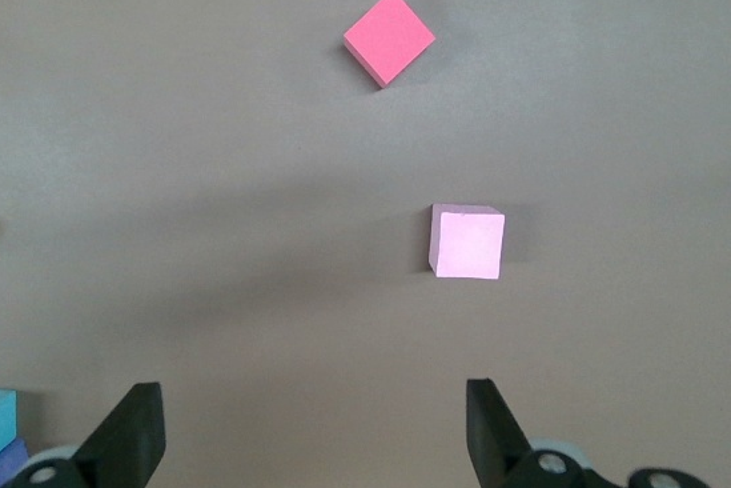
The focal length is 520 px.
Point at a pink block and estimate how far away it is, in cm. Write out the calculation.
Pixel: (390, 36)
Edge pixels: (361, 63), (414, 14)
Apparent span = √((414 − 361)² + (63 − 14)²) = 72 px
Actual span ≈ 6.3 cm
Distance from the camera = focal length × actual span ÷ apparent span = 520 × 6.3 ÷ 72 = 45.5 cm
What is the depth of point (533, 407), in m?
0.569
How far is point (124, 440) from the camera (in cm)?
12.3
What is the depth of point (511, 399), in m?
0.568
